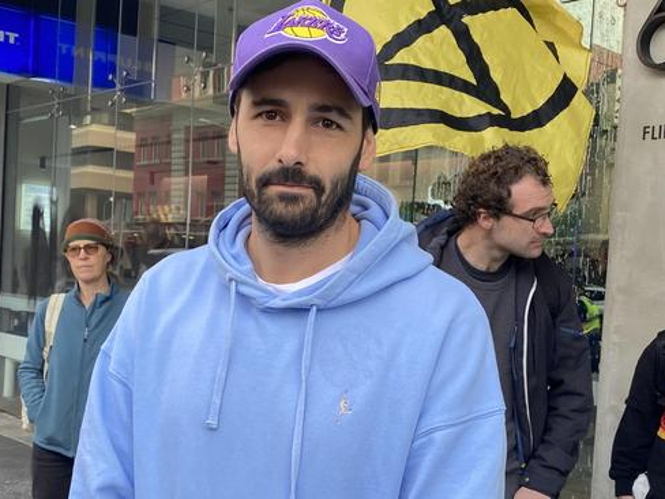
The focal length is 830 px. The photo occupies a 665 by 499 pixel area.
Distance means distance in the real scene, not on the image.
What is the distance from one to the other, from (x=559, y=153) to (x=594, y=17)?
64.9 inches

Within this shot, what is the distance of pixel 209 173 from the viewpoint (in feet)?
22.3

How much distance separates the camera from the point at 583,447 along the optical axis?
4.92 meters

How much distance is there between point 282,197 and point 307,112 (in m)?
0.16

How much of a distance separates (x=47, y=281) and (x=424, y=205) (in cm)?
490

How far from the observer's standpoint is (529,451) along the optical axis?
279 cm

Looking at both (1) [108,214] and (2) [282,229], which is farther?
(1) [108,214]

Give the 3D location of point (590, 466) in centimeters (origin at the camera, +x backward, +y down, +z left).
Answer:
(-486, 126, -150)

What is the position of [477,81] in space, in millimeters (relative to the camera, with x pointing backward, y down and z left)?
(-3527, -713, -614)

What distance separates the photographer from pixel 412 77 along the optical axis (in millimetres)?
3326

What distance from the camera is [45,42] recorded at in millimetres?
8415

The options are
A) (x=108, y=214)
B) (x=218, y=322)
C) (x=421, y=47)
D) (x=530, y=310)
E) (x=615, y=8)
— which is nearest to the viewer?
(x=218, y=322)

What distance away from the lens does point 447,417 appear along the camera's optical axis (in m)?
1.41

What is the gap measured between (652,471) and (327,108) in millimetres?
2167

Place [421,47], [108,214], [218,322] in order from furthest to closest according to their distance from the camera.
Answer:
[108,214] > [421,47] > [218,322]

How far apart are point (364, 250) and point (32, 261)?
811 cm

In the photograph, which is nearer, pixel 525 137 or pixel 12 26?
pixel 525 137

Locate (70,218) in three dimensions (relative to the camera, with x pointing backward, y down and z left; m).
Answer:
(-8.40, -0.32, 2.70)

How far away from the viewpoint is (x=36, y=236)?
888cm

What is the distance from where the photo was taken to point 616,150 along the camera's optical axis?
168 inches

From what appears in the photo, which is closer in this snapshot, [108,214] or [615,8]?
[615,8]

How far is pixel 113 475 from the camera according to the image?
152 cm

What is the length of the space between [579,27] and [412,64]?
3.47ft
